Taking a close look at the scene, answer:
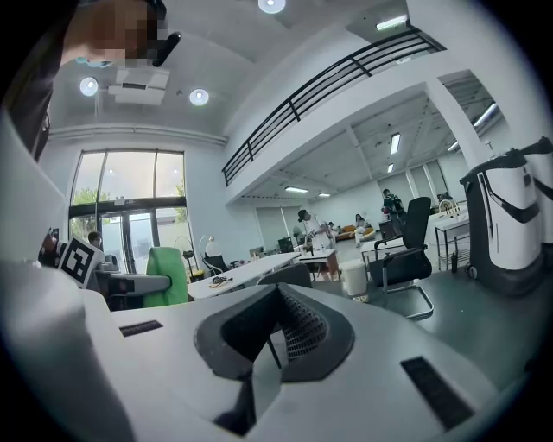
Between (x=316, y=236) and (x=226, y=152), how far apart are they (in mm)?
4244

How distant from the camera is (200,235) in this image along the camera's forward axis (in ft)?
11.299

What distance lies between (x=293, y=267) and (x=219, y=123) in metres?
5.149

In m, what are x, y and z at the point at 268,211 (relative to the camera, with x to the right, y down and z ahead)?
(-0.406, -0.313, 5.569)

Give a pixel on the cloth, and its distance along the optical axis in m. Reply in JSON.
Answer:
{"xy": [176, 268], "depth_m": 0.198}

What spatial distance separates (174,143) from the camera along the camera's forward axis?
10.374 feet

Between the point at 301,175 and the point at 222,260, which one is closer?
the point at 222,260

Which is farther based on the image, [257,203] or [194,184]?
[257,203]

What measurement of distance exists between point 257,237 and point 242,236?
64.2 centimetres

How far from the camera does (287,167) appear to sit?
332.5 centimetres

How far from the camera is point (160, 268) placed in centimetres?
17.7

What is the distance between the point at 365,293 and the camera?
1.366 m

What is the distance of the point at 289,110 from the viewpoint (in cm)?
235.6

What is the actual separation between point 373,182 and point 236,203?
19.605ft

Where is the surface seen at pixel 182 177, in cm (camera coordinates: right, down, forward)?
(-305.2, -134.7, 356.5)

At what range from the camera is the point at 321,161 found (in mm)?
3398

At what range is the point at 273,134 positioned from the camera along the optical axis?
2708 millimetres

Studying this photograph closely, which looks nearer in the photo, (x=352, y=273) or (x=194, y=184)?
(x=352, y=273)
